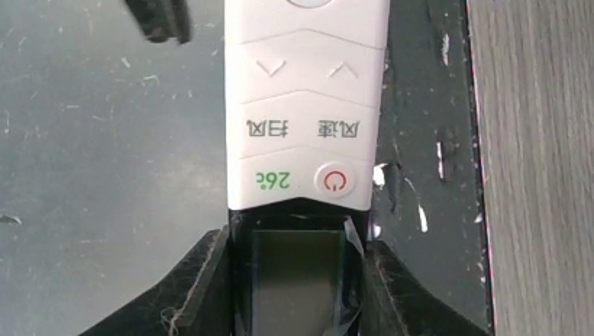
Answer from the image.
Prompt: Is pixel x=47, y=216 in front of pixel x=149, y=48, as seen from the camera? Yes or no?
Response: No

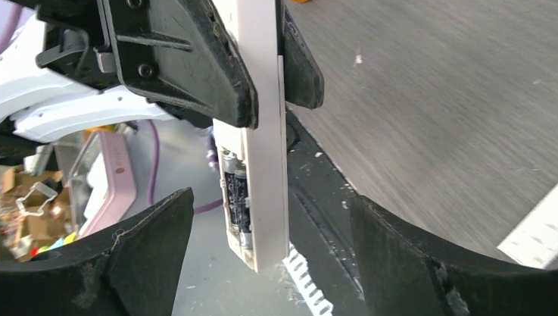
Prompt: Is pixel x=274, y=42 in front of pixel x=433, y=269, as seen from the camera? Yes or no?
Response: No

